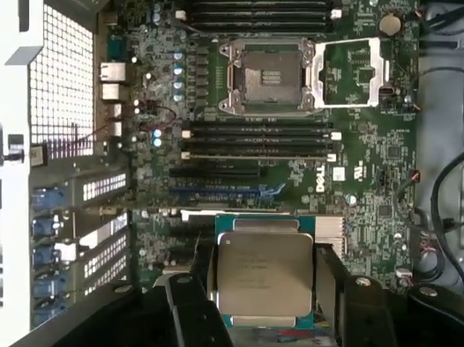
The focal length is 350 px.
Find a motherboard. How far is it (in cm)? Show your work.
Position in the image: (271, 106)
Endpoints: (124, 136), (414, 135)
Apparent span = √((414 − 124)² + (136 − 135)²) = 290 px
Actual span ≈ 29.1 cm
Depth = focal length × actual span ÷ apparent span = 350 × 29.1 ÷ 290 = 35.1 cm
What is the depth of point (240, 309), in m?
0.16
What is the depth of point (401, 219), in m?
0.34
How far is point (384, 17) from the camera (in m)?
0.34
